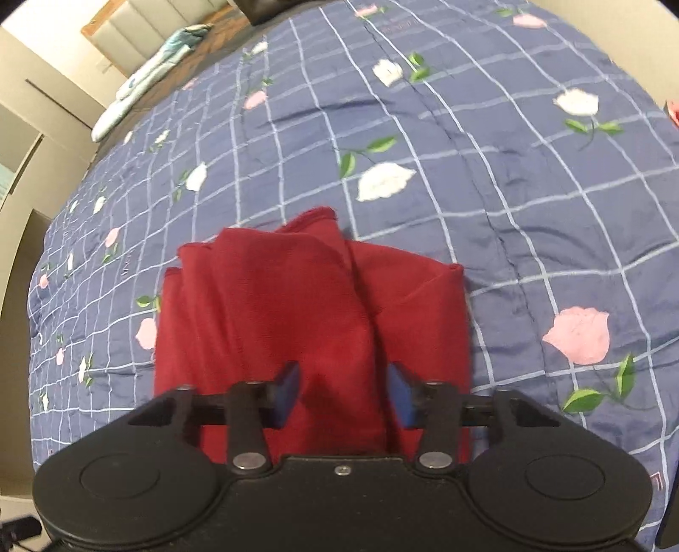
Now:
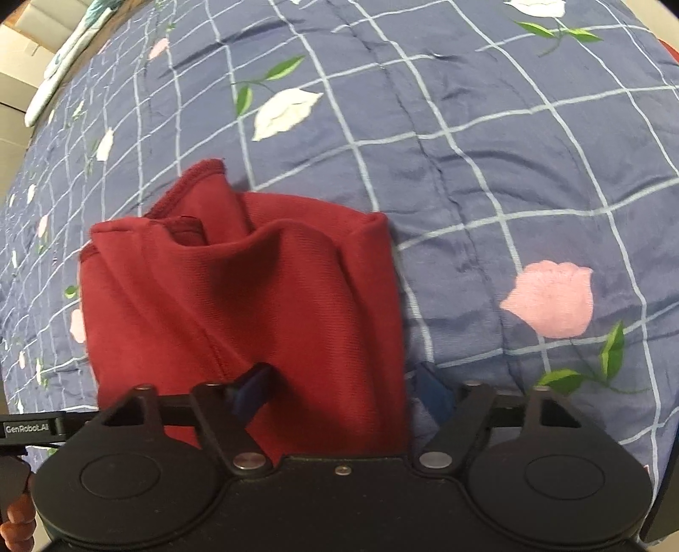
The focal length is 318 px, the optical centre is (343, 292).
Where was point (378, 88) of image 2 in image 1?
[458, 172]
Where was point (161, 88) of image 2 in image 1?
[260, 137]
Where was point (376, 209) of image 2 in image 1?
[455, 263]
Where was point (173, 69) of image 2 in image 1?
[272, 122]
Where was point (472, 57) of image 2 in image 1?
[527, 151]
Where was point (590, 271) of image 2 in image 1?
[607, 314]
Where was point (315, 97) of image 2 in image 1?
[410, 173]
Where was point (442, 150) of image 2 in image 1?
[504, 225]
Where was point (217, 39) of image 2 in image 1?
[317, 105]
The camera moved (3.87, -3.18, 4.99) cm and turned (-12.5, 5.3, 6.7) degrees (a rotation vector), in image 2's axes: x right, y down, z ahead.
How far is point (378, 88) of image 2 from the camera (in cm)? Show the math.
Same point in image 1: (458, 172)
Lens distortion: too large to triangulate
Depth by eye: about 17.7 cm
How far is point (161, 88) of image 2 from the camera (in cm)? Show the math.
Same point in image 1: (260, 137)
Lens distortion: too large to triangulate
Depth by eye: about 26.4 cm
